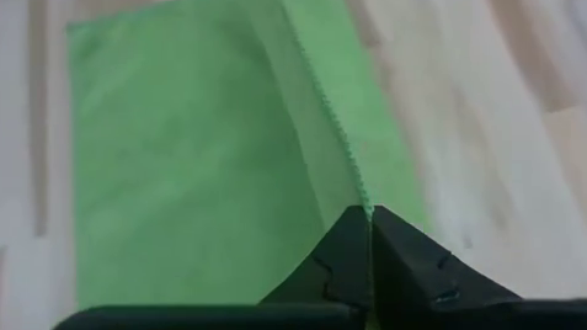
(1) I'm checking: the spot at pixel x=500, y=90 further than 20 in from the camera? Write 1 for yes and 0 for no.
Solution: 0
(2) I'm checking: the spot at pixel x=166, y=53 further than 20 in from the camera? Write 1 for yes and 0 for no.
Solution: 0
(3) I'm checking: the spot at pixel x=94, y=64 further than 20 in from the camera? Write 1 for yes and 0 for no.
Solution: 0
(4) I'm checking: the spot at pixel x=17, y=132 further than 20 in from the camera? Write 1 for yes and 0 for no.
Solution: 0
